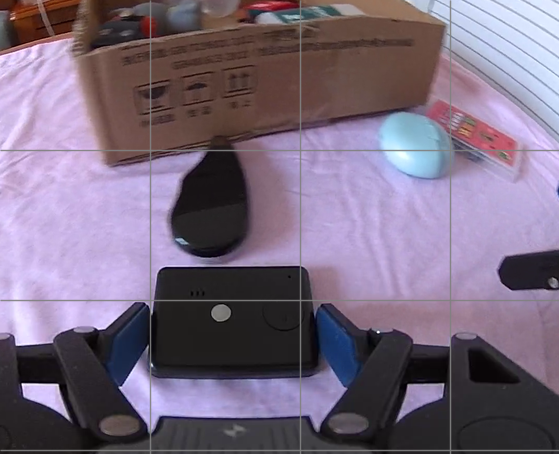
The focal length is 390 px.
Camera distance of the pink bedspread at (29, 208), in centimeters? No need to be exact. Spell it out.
nineteen centimetres
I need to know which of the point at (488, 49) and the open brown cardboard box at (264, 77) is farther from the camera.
the point at (488, 49)
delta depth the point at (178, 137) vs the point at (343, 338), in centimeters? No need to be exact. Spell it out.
eleven centimetres
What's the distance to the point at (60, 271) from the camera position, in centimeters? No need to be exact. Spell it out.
seventeen centimetres
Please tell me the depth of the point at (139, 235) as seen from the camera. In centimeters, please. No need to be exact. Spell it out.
nineteen centimetres
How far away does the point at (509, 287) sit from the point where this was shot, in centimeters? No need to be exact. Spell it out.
seventeen centimetres
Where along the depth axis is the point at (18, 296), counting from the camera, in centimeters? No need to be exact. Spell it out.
fifteen centimetres
